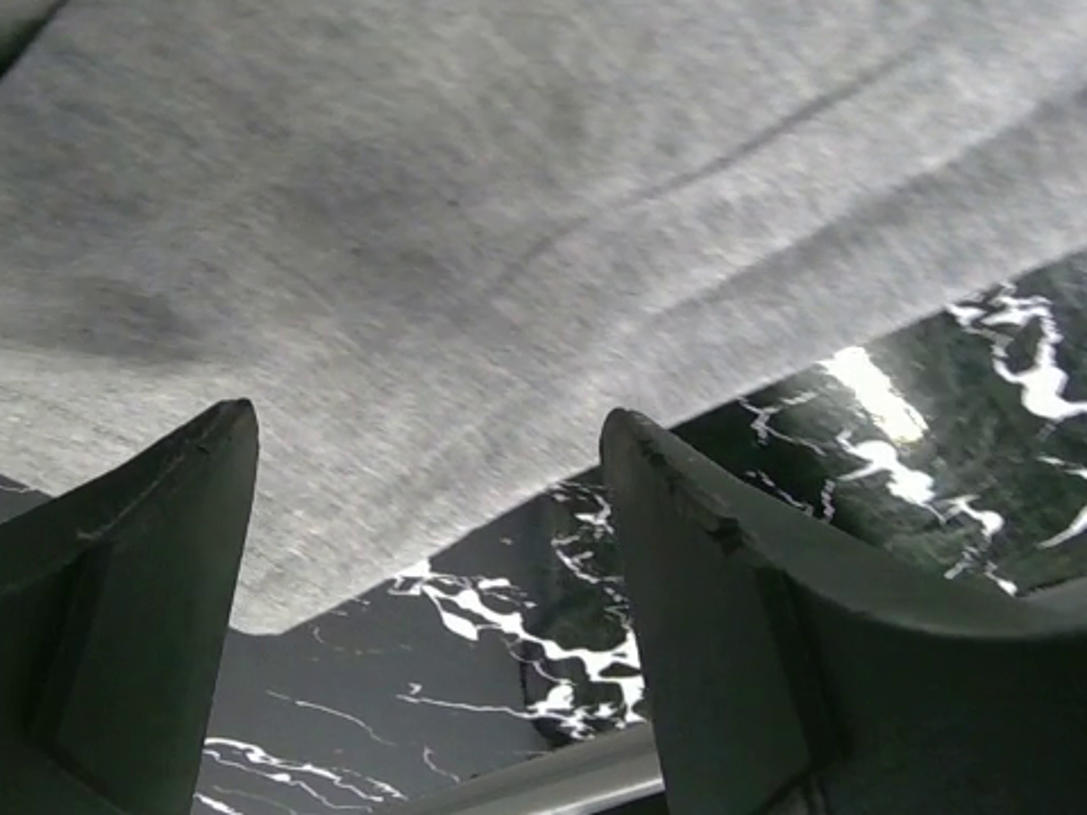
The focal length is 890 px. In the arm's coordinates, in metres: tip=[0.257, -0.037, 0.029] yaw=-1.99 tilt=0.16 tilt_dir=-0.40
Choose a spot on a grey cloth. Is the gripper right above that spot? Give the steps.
Grey cloth: pixel (445, 112)
Spot straight below the gripper: (431, 355)
Offset right in the picture ≈ 0.002 m
Offset up in the picture ≈ 0.050 m
Picture right, in the arm's axes = (cos(yaw), sin(yaw)) = (cos(-1.99), sin(-1.99)) = (-0.407, -0.913)
Picture up, in the arm's axes = (-sin(yaw), cos(yaw)) = (0.913, -0.407)
Move = offset right · picture right + offset up · picture up = 0.002 · (-0.407, -0.913) + 0.050 · (0.913, -0.407) = (0.045, -0.022) m
Target = tip + move = (0.257, -0.037) + (0.045, -0.022) = (0.302, -0.059) m
Distance to move = √(0.045² + (-0.022)²) = 0.050 m
Lined up (within 0.02 m)? 0.050 ≥ 0.02, so no
